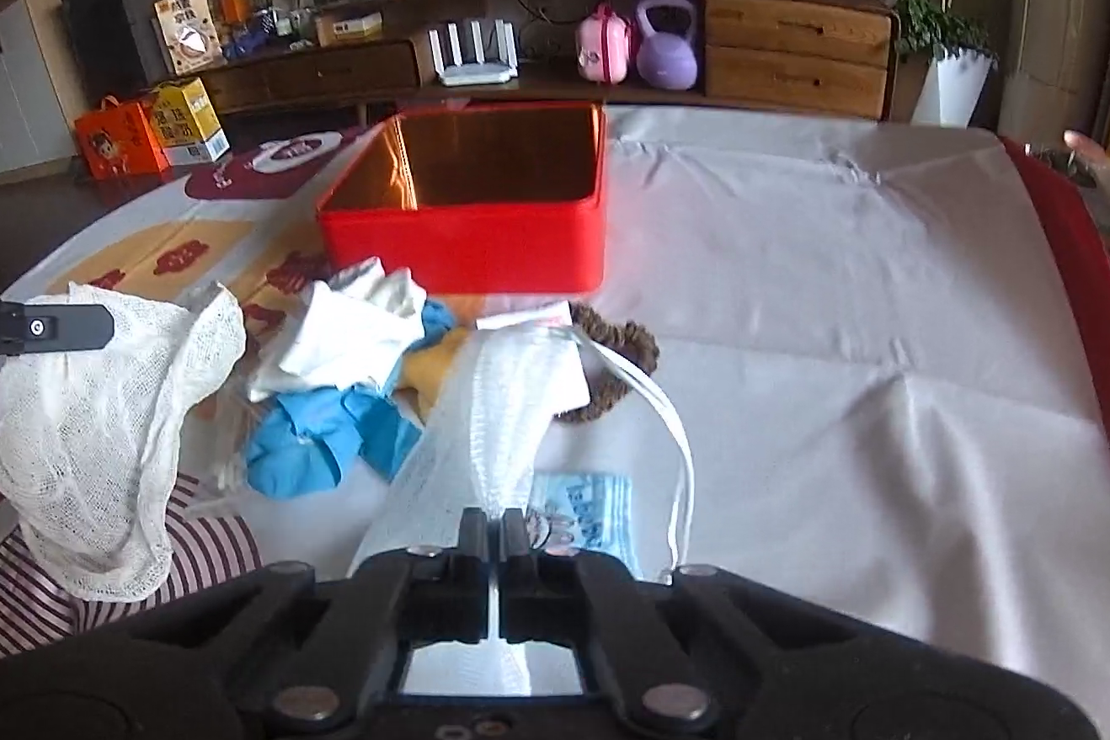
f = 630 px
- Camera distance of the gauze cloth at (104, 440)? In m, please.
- 0.222 metres from the camera.
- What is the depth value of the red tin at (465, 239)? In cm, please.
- Looks like 36.3 centimetres.
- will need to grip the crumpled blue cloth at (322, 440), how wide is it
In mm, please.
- It's about 48 millimetres across.
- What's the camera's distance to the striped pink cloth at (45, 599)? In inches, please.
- About 9.8 inches from the camera.
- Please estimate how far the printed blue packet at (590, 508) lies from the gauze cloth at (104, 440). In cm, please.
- It comes to 20.6 centimetres.
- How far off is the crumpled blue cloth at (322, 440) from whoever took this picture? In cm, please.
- The crumpled blue cloth at (322, 440) sits about 28.5 centimetres away.
